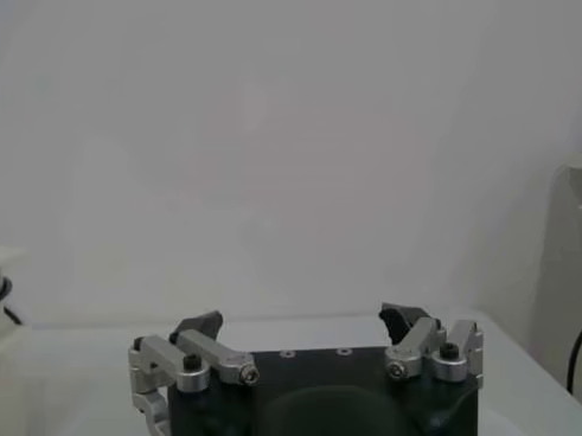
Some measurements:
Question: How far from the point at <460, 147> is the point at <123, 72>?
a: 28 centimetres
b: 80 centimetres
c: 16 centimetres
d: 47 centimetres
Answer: d

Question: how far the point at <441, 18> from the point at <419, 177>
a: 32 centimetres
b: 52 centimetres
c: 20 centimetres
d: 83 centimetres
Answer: c

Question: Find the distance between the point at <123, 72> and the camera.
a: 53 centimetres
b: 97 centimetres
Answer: a

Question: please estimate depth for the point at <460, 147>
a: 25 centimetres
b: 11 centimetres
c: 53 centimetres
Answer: c

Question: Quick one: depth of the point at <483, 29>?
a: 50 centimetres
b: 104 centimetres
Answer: a

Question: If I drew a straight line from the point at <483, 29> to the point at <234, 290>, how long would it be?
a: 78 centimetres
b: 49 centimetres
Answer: b

